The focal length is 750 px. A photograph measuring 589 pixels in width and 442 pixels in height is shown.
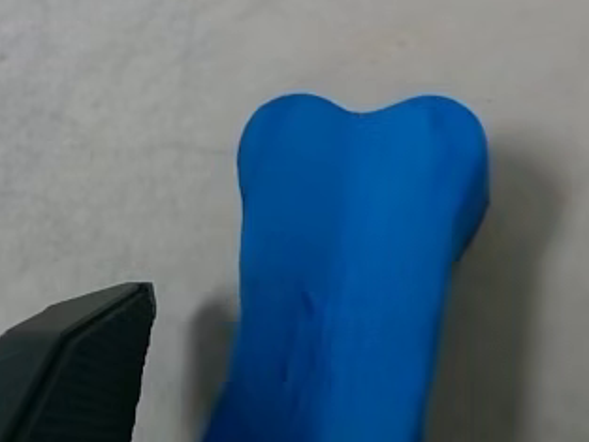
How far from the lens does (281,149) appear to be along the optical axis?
0.360 feet

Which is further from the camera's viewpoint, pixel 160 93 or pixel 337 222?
pixel 160 93

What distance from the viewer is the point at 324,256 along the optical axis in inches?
4.00

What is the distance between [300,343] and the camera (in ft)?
0.318

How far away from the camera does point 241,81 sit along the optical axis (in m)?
0.140

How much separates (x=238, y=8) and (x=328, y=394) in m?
0.085

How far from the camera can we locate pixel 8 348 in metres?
0.074

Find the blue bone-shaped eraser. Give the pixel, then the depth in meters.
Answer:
[341,365], 0.094 meters

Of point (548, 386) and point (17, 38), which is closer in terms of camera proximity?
point (548, 386)

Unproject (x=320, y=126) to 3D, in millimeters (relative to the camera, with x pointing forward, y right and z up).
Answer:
(110, 4, 14)

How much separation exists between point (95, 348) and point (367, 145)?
4.9cm

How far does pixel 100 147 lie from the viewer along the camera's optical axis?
0.452ft

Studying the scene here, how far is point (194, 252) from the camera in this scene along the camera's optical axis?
0.127 meters

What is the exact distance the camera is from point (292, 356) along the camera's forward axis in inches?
3.80

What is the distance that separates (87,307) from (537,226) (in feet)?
0.226

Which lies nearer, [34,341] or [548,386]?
[34,341]

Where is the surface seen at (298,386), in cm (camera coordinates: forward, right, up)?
(9.4, 0.1, -2.1)
